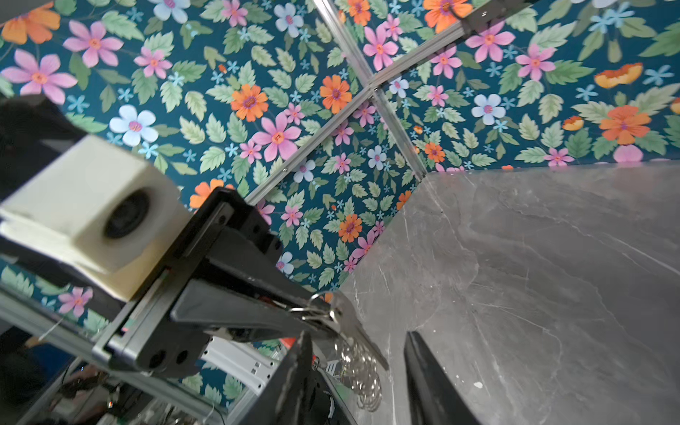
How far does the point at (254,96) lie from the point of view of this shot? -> From the lens, the point at (254,96) is about 28 inches away.
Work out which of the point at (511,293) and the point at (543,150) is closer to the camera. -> The point at (511,293) and the point at (543,150) differ in depth, and the closer of them is the point at (511,293).
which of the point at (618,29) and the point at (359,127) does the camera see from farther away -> In this photo, of the point at (618,29) and the point at (359,127), the more distant one is the point at (359,127).
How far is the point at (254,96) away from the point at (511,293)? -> The point at (254,96) and the point at (511,293) sit about 31 inches from each other.
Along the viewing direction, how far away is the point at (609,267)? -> The point at (609,267) has a depth from the camera of 15 inches.
